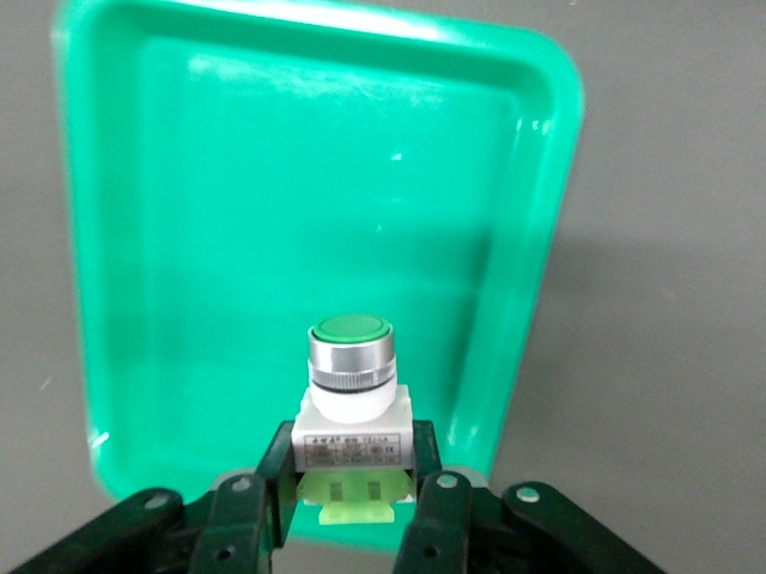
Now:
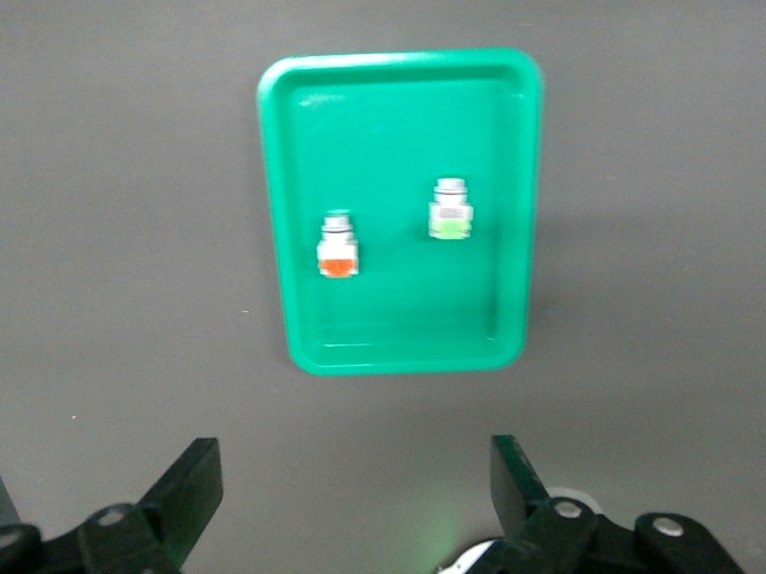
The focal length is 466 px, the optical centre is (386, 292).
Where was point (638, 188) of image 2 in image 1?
[713, 319]
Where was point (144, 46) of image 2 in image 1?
out of view
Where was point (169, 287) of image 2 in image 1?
out of view
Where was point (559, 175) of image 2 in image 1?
[586, 273]
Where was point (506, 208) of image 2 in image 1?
[487, 312]
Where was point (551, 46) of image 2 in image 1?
[616, 50]
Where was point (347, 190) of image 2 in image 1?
[226, 230]
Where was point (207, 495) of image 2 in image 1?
on the gripper
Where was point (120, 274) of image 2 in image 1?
out of view
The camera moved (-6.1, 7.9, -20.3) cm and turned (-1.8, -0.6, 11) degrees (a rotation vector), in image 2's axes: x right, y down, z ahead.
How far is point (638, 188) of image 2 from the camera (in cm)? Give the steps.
Match in image 1: (713, 319)
Lens distortion: small
With the camera's turn undone = (713, 319) rotated by (1.8, 0.6, -11) degrees = (718, 241)
Parallax in x = 718 − 638 = 80 px
Pixels from centre = 718 − 386 = 332 px
Depth = (focal length × move right − pixels from centre × move ahead) / parallax = (466 × (-6.1) − 332 × (-20.3)) / 80 = (-2842.6 − (-6739.6)) / 80 = 3897 / 80 = 48.7 cm
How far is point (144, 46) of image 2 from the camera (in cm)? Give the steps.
Match in image 1: out of view, so can't triangulate
Estimated depth ≈ 43.8 cm
